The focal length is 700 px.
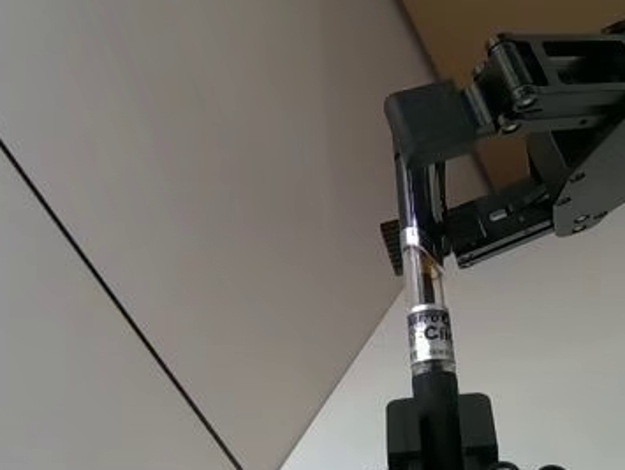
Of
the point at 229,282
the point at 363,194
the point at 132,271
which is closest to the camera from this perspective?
the point at 132,271

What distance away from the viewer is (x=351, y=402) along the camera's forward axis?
64.7 centimetres

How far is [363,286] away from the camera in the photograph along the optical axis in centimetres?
75.2

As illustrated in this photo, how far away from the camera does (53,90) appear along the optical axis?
528 mm

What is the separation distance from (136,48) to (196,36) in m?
0.066

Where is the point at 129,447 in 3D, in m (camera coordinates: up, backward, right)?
(-0.151, -0.527, -0.128)

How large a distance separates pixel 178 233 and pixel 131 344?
98mm

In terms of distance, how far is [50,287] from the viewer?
505 mm

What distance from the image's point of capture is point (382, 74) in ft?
2.736

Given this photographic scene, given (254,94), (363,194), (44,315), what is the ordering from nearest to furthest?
(44,315)
(254,94)
(363,194)

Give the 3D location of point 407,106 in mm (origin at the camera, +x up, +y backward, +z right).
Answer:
(31, -163, 23)

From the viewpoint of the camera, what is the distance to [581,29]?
2.381ft

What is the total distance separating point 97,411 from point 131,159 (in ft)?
0.621

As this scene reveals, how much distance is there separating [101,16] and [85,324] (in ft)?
0.787

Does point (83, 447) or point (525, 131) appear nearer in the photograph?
point (525, 131)

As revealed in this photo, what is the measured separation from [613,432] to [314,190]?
0.378 m

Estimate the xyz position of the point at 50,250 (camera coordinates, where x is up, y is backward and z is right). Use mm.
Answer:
(-10, -509, -179)

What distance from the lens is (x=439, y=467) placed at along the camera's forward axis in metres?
0.158

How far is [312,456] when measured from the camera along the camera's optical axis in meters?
0.606

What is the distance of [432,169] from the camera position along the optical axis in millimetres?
169

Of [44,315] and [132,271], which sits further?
[132,271]

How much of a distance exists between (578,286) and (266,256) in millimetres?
291
